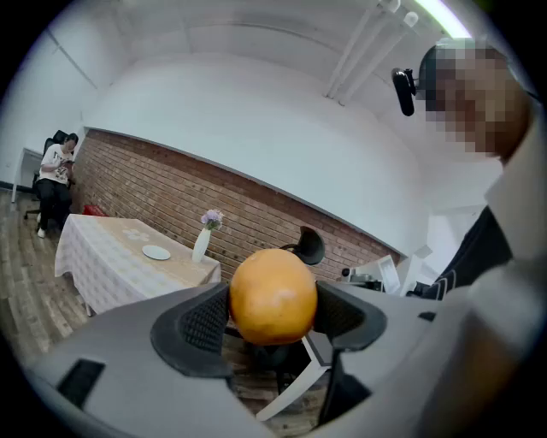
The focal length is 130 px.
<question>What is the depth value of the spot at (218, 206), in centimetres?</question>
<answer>It's roughly 103.1 cm from the lens.</answer>
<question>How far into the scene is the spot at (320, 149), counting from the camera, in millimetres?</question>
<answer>Roughly 1050 mm.</answer>
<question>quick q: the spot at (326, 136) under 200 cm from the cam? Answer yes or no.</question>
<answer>yes</answer>
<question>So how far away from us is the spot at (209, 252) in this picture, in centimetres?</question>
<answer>100.0 cm or so.</answer>
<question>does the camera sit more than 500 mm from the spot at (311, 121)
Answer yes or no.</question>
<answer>yes</answer>
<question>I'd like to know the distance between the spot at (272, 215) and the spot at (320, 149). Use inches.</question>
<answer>About 29.2 in, straight-line.</answer>
